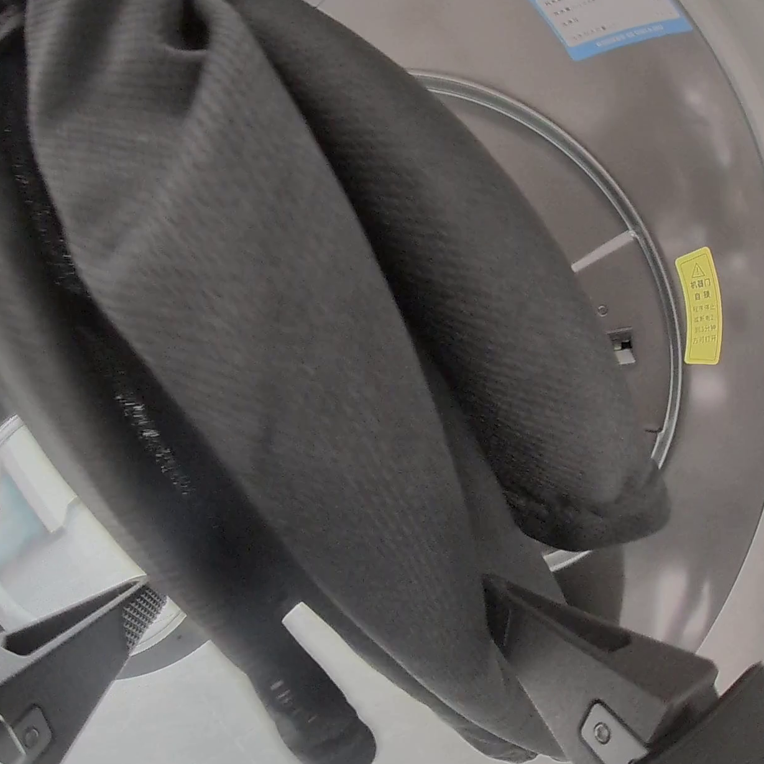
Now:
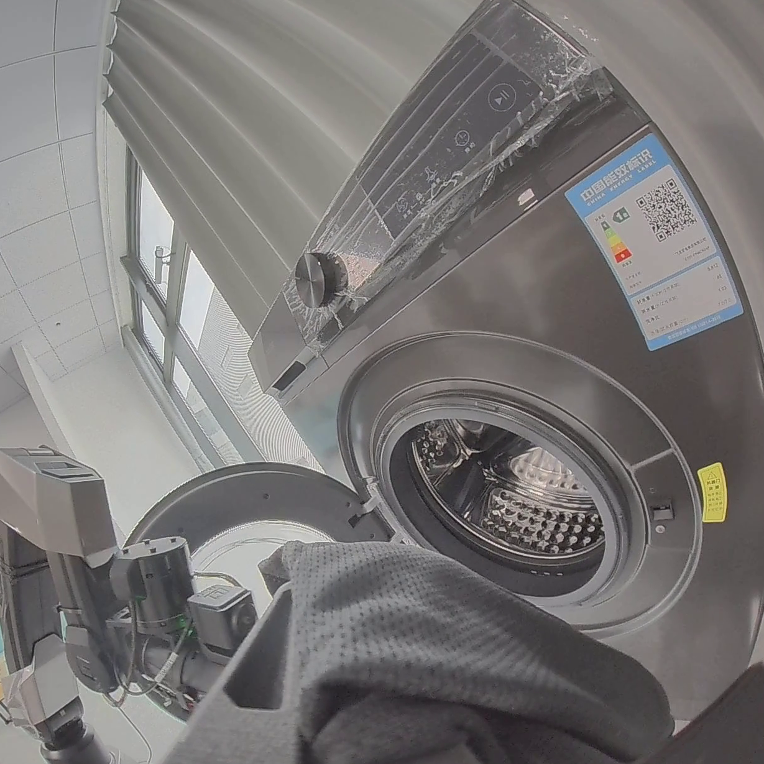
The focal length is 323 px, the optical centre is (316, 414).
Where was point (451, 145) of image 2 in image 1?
out of view
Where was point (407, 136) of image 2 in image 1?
out of view
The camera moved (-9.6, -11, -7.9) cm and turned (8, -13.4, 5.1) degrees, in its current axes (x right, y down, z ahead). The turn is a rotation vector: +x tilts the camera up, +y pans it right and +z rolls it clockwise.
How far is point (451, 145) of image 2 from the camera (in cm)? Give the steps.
Match in image 1: out of view, so can't triangulate
Depth ≈ 16.2 cm
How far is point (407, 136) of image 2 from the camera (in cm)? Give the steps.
Match in image 1: out of view, so can't triangulate
Depth ≈ 18.3 cm
